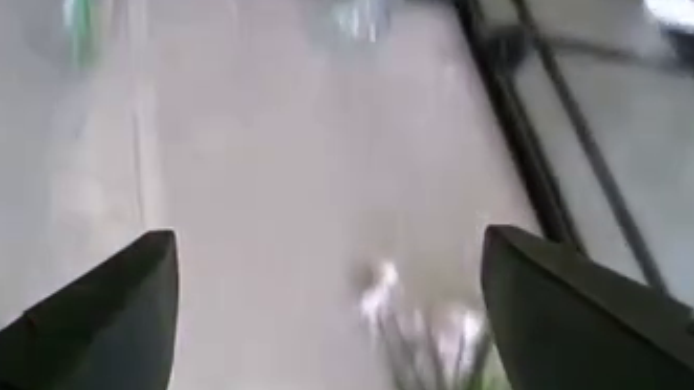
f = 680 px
Q1. From the camera's point of view, is pixel (5,164) more than 200 mm away?
A1. yep

Q2. What's the camera depth reading for pixel (409,84) in mm? Tell me briefly.
A2. Pixel (409,84) is at a depth of 600 mm.

Q3. Of the two, pixel (688,338) and pixel (615,187), which one is farther back? Tell me briefly.
A3. Seen from the camera, of pixel (688,338) and pixel (615,187) the further one is pixel (615,187).

Q4. What's the as-the-crow-flies distance from pixel (5,164) to pixel (544,328) in mm? Tell me briefly.
A4. The Euclidean distance from pixel (5,164) to pixel (544,328) measures 384 mm.

Q5. Could you estimate how far pixel (336,229) is from the camera in mm? Tell me briefly.
A5. The distance between the lens and pixel (336,229) is 485 mm.

